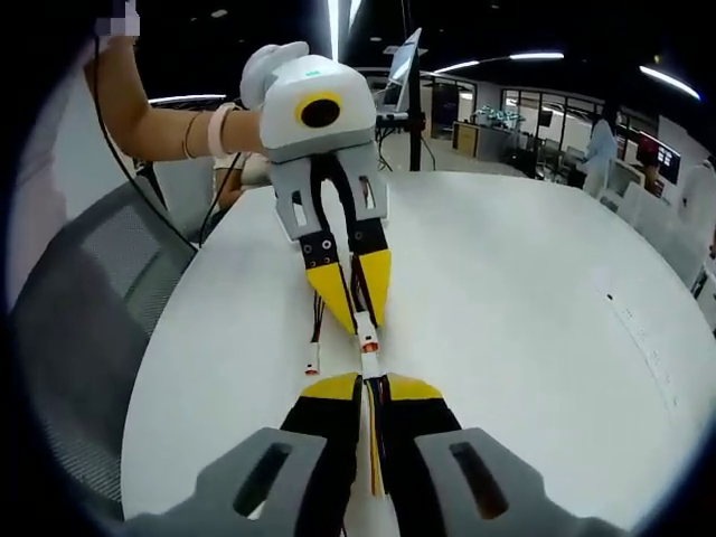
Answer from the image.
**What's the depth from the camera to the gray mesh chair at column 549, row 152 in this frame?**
~320.7 cm

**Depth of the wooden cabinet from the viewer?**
~382.4 cm

